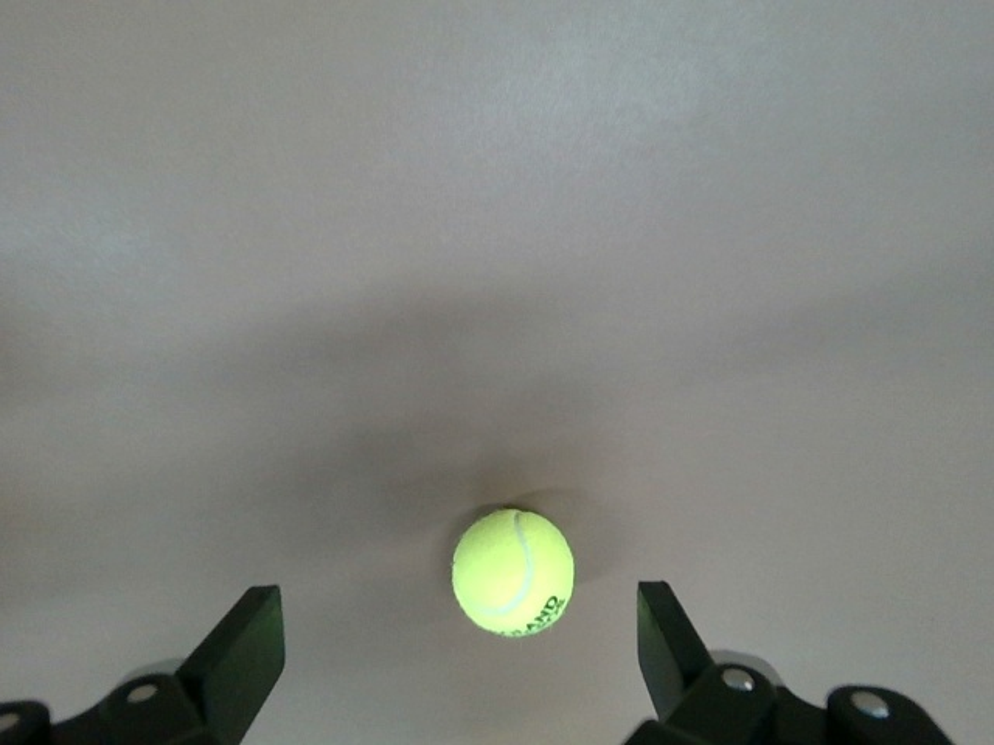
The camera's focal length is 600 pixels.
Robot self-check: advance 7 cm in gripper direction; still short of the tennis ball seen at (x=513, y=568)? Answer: Yes.
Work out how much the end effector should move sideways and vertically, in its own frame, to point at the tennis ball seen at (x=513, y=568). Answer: 1.8 cm to the right, then 5.5 cm down.
